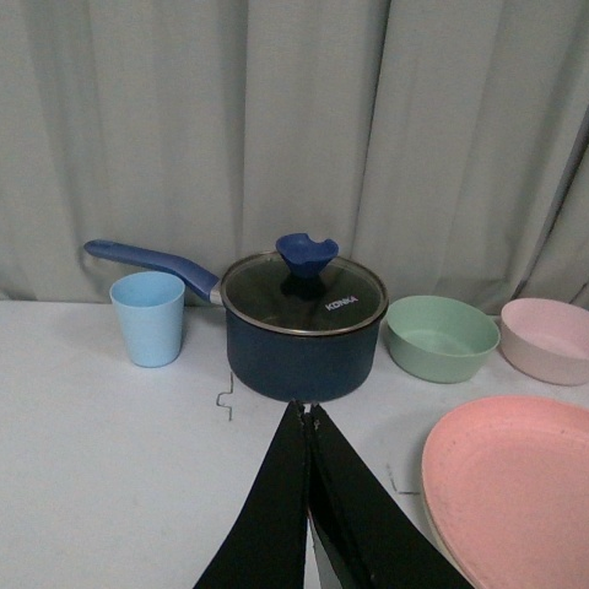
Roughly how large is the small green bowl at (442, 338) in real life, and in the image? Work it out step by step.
Physical span ≈ 11.9 cm
Edge pixels: (387, 339), (498, 339)
Span in the image = 498 - 387 = 111 px
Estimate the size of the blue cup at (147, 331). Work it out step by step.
Physical span ≈ 10.4 cm
Edge pixels: (147, 271), (147, 366)
Span in the image = 366 - 271 = 95 px
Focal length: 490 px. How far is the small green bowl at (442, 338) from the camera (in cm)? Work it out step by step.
Distance from the camera = focal length * physical span / span in the image = 490 * 11.9 / 111 = 52.5 cm
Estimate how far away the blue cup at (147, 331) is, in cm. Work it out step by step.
Distance from the camera = focal length * physical span / span in the image = 490 * 10.4 / 95 = 53.6 cm
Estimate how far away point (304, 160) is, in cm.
50.6
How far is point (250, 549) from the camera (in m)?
0.06
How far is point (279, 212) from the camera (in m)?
0.54
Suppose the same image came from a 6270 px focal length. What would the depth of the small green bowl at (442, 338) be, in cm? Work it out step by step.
Distance from the camera = focal length * physical span / span in the image = 6270 * 11.9 / 111 = 672.2 cm
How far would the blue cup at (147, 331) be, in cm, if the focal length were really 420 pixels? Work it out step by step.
Distance from the camera = focal length * physical span / span in the image = 420 * 10.4 / 95 = 46.0 cm
